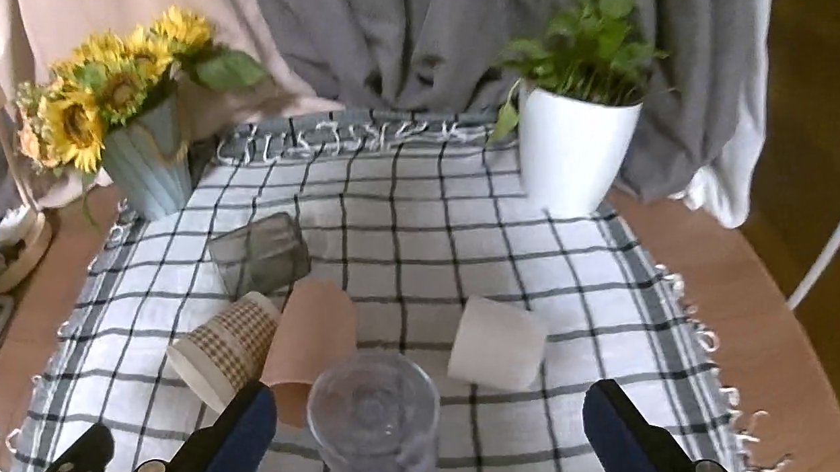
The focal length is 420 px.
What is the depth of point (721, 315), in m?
0.37
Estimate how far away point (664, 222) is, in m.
0.48
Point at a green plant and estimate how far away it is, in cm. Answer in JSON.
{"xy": [592, 40], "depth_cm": 32.1}
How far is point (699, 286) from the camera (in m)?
0.41
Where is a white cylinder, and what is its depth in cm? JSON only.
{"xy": [574, 146], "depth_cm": 40.4}
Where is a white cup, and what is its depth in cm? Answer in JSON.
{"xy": [499, 343], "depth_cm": 29.2}
